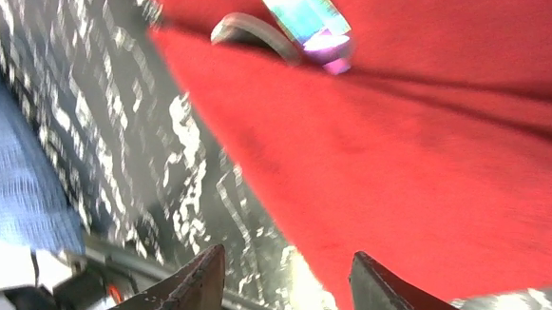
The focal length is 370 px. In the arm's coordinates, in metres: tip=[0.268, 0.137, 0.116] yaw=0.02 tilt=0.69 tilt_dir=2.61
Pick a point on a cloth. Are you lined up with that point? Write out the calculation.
Cloth: at (434, 159)
Where the gripper would land, going straight down: (382, 168)
Error right in the image ≈ 0.028 m
Error up in the image ≈ 0.011 m
Image right, in the arm's axes = (cos(yaw), sin(yaw)) = (cos(0.02), sin(0.02)) = (1.000, 0.020)
Image up, in the arm's axes = (-sin(yaw), cos(yaw)) = (-0.020, 1.000)
Move = error right · image right + error up · image up = 0.028 · (1.000, 0.020) + 0.011 · (-0.020, 1.000) = (0.028, 0.012) m
New position = tip + move = (0.268, 0.137) + (0.028, 0.012) = (0.296, 0.149) m
Length of the move = √(0.028² + 0.012²) = 0.030 m
Lined up (within 0.02 m)? 0.030 ≥ 0.02, so no
